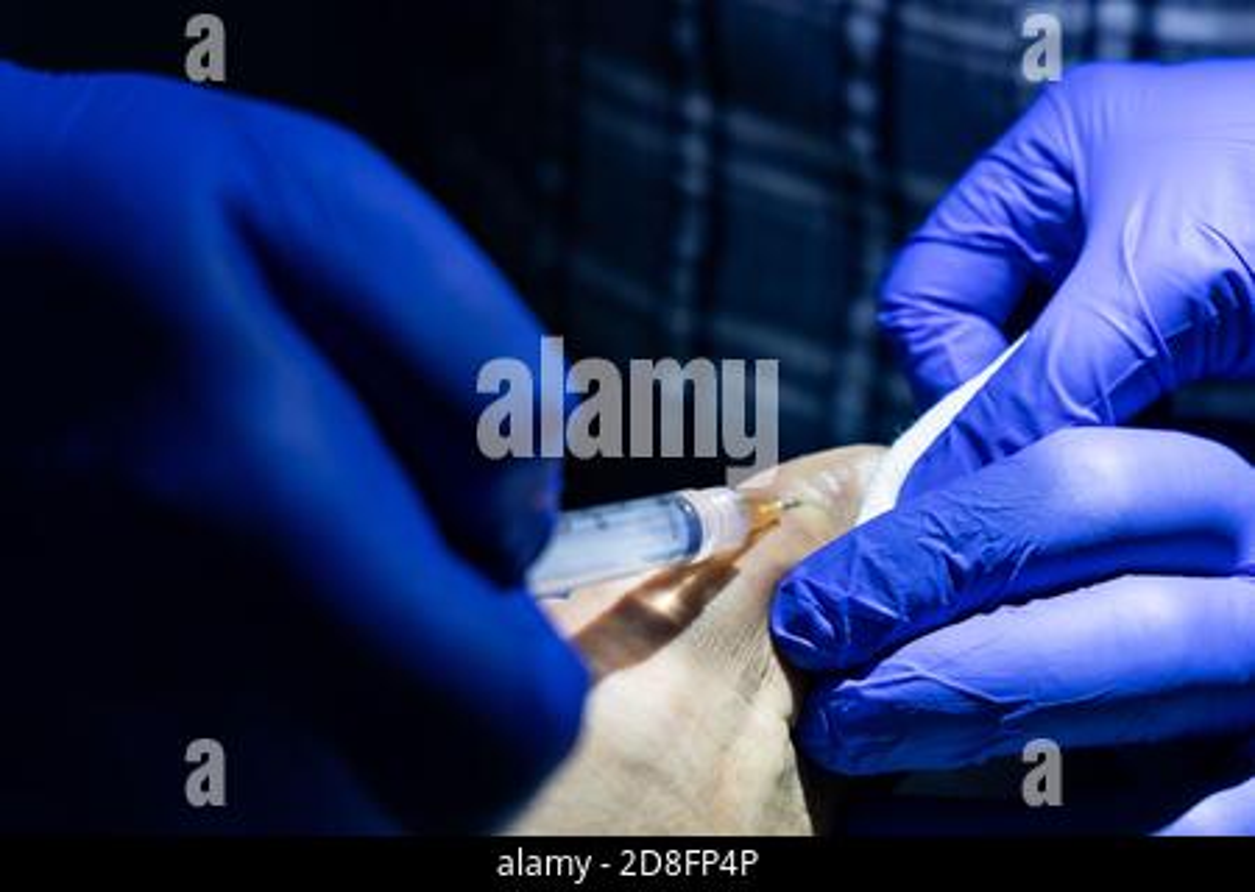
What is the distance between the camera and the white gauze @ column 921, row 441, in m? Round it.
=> The camera is 0.32 metres from the white gauze @ column 921, row 441.
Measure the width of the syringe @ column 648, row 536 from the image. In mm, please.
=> Just about 8 millimetres.
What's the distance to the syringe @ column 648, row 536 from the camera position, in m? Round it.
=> Roughly 0.30 metres.
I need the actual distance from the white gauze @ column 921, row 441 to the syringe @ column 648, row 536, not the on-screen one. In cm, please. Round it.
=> It's about 4 centimetres.
